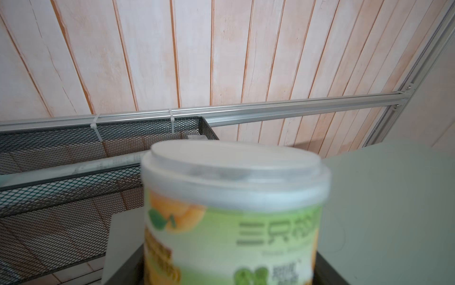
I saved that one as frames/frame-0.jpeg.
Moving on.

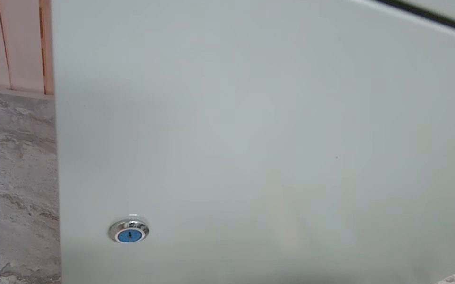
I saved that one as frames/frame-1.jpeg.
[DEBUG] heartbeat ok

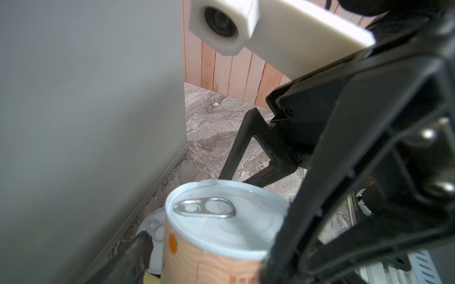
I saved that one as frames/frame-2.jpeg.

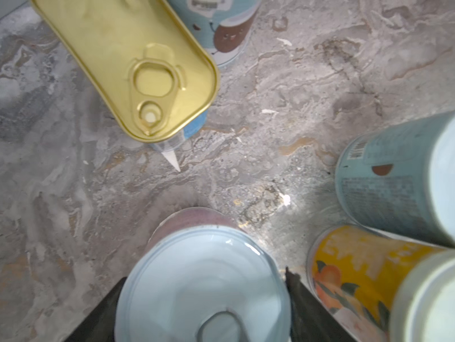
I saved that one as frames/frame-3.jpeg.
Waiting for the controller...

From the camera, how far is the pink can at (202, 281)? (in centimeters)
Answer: Along the camera's viewing axis, the pink can at (202, 281) is 8.1 cm out.
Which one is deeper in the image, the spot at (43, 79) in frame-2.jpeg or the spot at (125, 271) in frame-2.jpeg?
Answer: Comparing how far the spot at (125, 271) in frame-2.jpeg and the spot at (43, 79) in frame-2.jpeg are from the camera, the farther is the spot at (43, 79) in frame-2.jpeg.
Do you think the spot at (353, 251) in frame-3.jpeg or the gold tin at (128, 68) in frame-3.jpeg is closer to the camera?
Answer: In the depth comparison of the spot at (353, 251) in frame-3.jpeg and the gold tin at (128, 68) in frame-3.jpeg, the closer one is the gold tin at (128, 68) in frame-3.jpeg.
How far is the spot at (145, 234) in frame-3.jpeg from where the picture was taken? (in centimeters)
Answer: Relative to the camera, the spot at (145, 234) in frame-3.jpeg sits at a depth of 13.4 cm.
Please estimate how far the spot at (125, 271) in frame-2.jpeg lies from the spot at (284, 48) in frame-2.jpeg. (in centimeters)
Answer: Measured in 3D, the distance from the spot at (125, 271) in frame-2.jpeg to the spot at (284, 48) in frame-2.jpeg is 13.2 cm.
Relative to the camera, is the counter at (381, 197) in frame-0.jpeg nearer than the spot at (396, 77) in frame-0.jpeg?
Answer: Yes.
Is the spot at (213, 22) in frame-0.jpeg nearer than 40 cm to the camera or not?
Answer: Yes.
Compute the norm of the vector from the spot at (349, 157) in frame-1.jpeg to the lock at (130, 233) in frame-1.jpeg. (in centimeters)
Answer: Measured in 3D, the distance from the spot at (349, 157) in frame-1.jpeg to the lock at (130, 233) in frame-1.jpeg is 14.5 cm.
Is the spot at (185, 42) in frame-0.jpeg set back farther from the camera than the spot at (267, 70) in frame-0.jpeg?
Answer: No.
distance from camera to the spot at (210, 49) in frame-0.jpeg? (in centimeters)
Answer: From the lens, the spot at (210, 49) in frame-0.jpeg is about 29.2 cm away.
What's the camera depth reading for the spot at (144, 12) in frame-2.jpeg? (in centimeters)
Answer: Along the camera's viewing axis, the spot at (144, 12) in frame-2.jpeg is 16.5 cm out.
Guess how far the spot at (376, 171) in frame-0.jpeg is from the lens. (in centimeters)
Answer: The range from the camera to the spot at (376, 171) in frame-0.jpeg is 24.3 cm.
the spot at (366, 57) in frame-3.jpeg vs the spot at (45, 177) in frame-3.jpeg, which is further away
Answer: From the camera's viewpoint, the farther of the spot at (366, 57) in frame-3.jpeg and the spot at (45, 177) in frame-3.jpeg is the spot at (366, 57) in frame-3.jpeg.
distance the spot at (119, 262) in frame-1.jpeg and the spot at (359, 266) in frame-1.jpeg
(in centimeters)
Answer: The direct distance between the spot at (119, 262) in frame-1.jpeg and the spot at (359, 266) in frame-1.jpeg works out to 26.9 cm.
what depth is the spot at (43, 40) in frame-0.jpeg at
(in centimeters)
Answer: Relative to the camera, the spot at (43, 40) in frame-0.jpeg sits at a depth of 19.8 cm.
